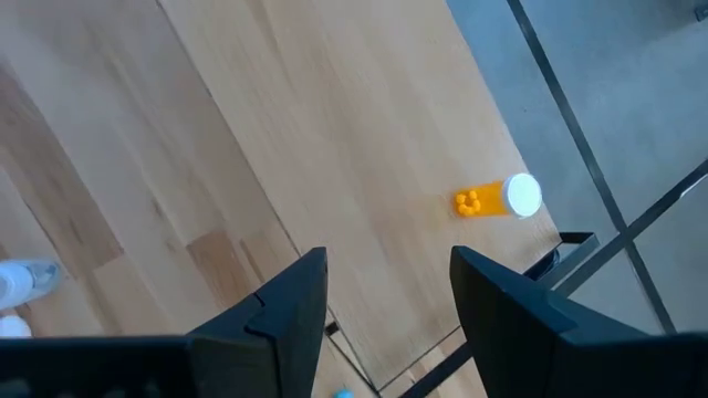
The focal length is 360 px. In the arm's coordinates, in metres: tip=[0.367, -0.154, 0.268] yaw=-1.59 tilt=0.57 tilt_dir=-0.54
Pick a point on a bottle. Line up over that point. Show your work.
Bottle: pixel (30, 276)
Going straight down, the gripper lands at: (316, 252)
Gap right in the image ≈ -0.194 m
Gap up in the image ≈ -0.021 m
Image right, in the arm's axes = (cos(yaw), sin(yaw)) = (cos(-1.59), sin(-1.59)) = (-0.019, -1.000)
Image up, in the arm's axes = (-sin(yaw), cos(yaw)) = (1.000, -0.019)
Move = gap right × image right + gap up × image up = -0.194 × (-0.019, -1.000) + (-0.021) × (1.000, -0.019) = (-0.017, 0.194) m
New position = tip + move = (0.367, -0.154) + (-0.017, 0.194) = (0.350, 0.040) m
Distance to move = √((-0.017)² + 0.194²) = 0.195 m
Lined up to begin with (within 0.02 m)? 0.195 ≥ 0.02, so no
